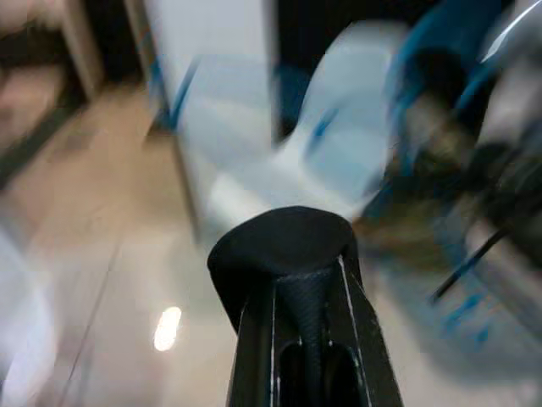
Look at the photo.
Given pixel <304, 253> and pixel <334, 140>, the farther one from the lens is pixel <334, 140>.
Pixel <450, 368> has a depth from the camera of 85.0 centimeters.
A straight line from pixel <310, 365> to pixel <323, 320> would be 0.9 centimeters long.
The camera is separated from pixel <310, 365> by 6.8 centimeters.
